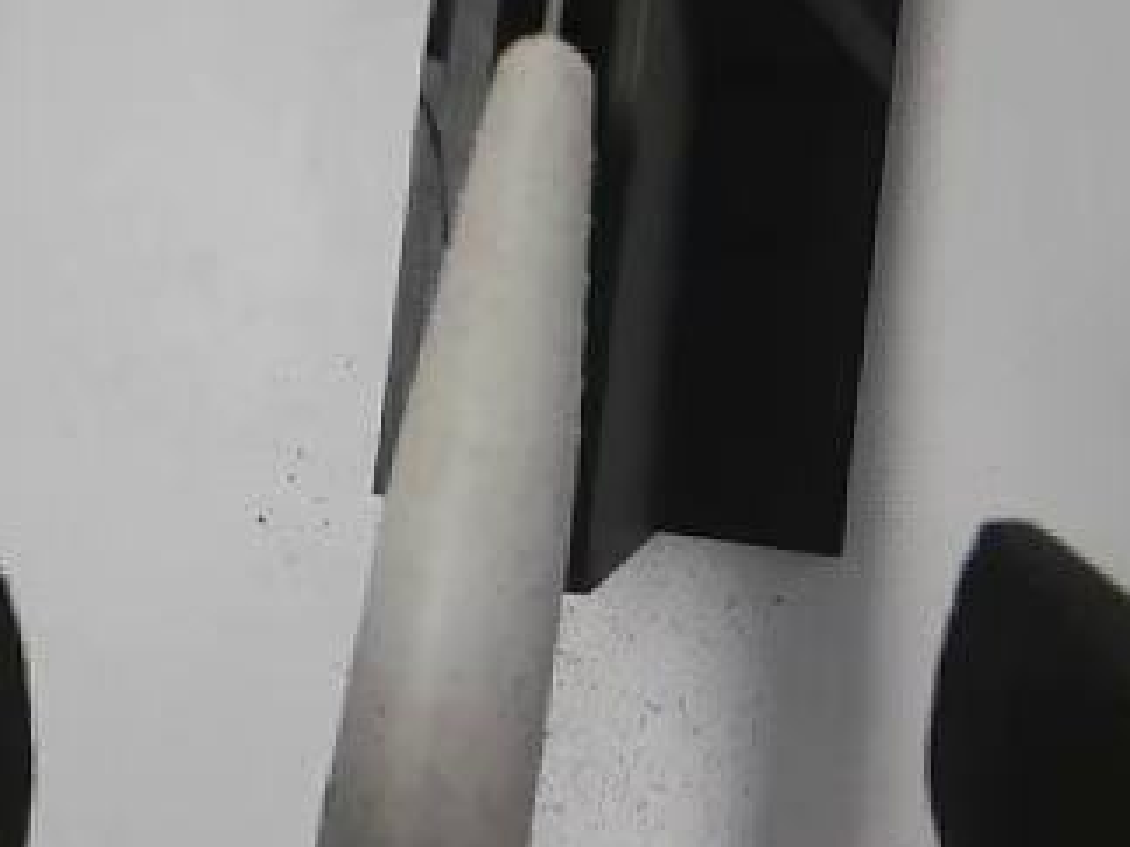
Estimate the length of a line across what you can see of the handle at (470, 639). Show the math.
Physical size: about 1.7 cm
Endpoints: (360, 621), (550, 652)
Size in the image = sqrt((550 - 360)^2 + (652 - 621)^2) = 193 px
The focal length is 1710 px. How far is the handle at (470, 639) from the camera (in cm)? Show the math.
Distance from the camera = focal length * physical size / size in the image = 1710 * 1.7 / 193 = 15.1 cm
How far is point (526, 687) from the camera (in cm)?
14.9
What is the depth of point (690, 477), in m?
0.284
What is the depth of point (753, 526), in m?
0.282
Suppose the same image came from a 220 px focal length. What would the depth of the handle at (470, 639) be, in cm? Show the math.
Distance from the camera = focal length * physical size / size in the image = 220 * 1.7 / 193 = 1.9 cm
